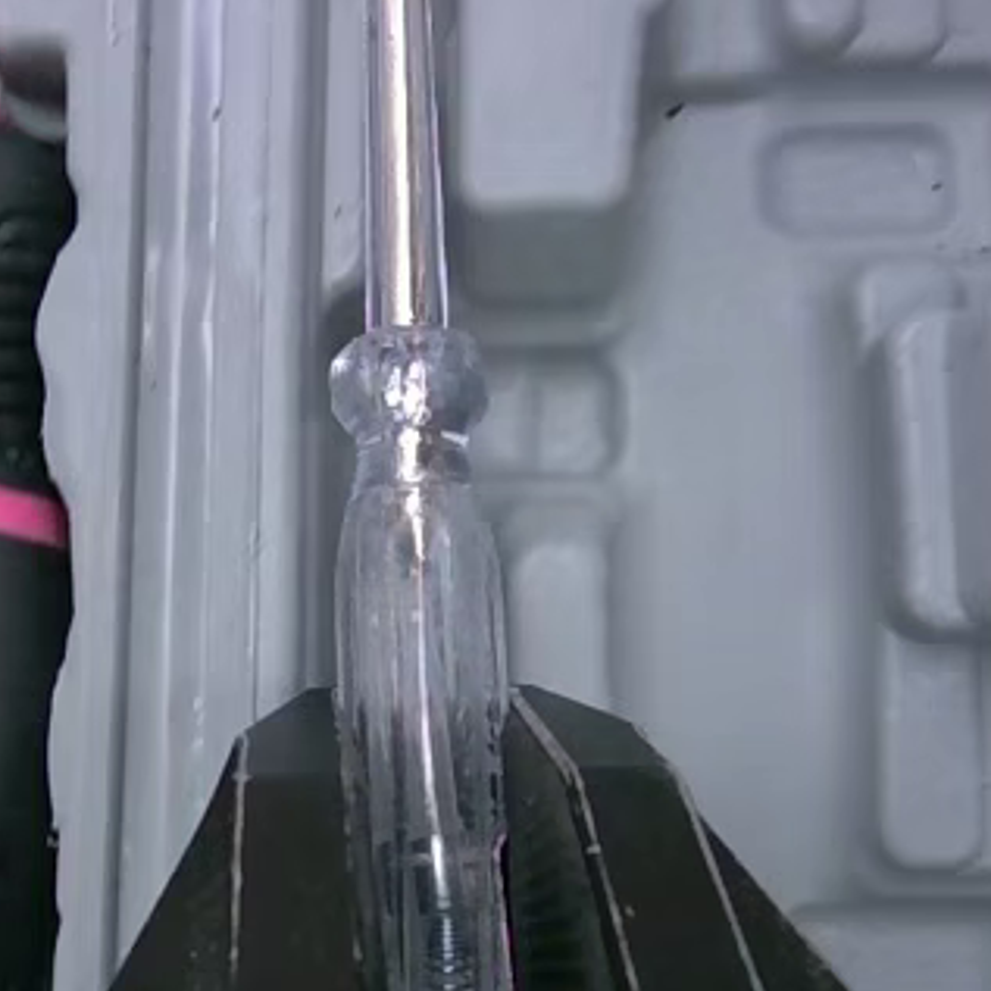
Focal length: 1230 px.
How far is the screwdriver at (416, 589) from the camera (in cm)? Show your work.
Physical size ≈ 1.3 cm
Edge pixels: (339, 594), (501, 585)
Size in pixels = √((501 - 339)² + (594 - 585)²) = 162 px
Distance = focal length × physical size / size in pixels = 1230 × 1.3 / 162 = 9.9 cm
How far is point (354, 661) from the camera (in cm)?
9.7
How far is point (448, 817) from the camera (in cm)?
9.1
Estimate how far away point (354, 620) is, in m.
0.098
